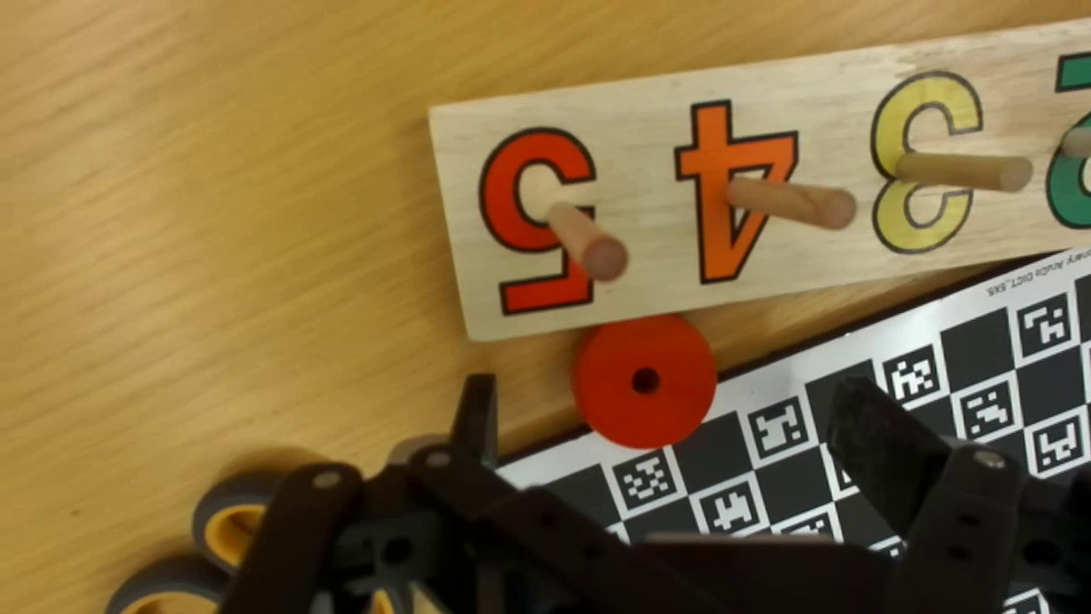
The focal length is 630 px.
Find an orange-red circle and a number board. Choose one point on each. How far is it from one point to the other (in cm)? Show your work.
Orange-red circle: at (645, 410), depth: about 15.8 cm
Number board: at (834, 145), depth: about 14.1 cm
Gap in the image plane: about 7.4 cm
Depth gap = 15.8 - 14.1 = 1.7 cm
Distance = sqrt(gap in the image plane^2 + depth gap^2) = sqrt(7.4^2 + 1.7^2) = 7.6 cm
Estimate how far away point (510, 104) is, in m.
0.132
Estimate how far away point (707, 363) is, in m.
0.156
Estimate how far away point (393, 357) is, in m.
0.159
